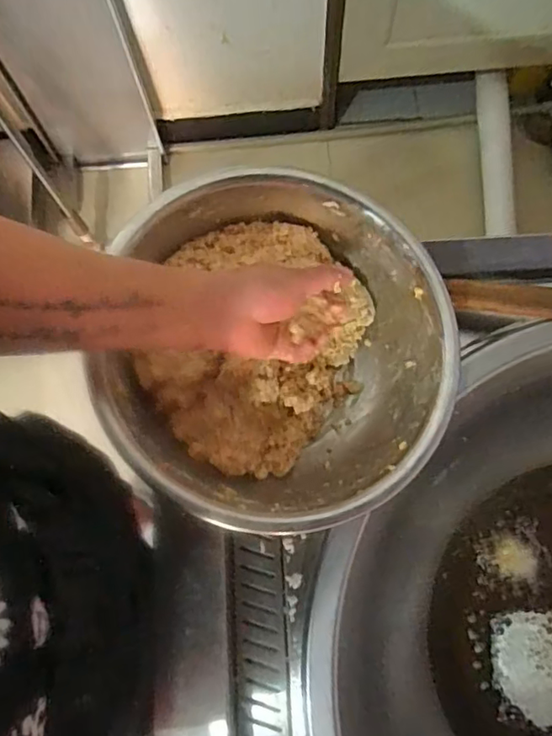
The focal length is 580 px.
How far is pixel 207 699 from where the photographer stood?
0.594 metres

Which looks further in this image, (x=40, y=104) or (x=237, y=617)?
(x=40, y=104)

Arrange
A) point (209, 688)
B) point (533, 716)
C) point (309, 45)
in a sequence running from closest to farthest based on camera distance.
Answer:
point (209, 688) < point (533, 716) < point (309, 45)

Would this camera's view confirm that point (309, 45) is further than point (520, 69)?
No

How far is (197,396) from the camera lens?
24.21 inches

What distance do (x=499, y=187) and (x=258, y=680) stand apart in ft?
4.588

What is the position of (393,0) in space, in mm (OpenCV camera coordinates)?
(249, -779, 1231)

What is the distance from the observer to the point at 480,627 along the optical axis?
0.759 meters

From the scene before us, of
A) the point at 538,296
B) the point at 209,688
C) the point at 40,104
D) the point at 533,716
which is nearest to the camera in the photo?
the point at 209,688

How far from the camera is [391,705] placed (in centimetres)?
70.9

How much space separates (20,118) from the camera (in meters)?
1.449

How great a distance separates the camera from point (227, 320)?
479mm

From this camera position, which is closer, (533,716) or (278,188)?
(278,188)

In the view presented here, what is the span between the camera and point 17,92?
1411mm

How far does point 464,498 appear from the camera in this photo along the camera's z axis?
0.776 meters

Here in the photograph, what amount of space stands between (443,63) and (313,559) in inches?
49.06

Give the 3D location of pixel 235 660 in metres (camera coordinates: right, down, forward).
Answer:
(-0.046, 0.330, 0.654)

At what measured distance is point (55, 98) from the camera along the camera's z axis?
56.22 inches

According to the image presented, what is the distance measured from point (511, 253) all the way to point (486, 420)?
209 mm

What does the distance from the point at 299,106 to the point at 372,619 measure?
48.58 inches

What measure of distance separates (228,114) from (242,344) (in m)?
1.173

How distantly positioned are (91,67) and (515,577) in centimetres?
137.1

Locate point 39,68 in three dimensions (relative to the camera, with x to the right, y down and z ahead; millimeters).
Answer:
(-555, -700, 1358)
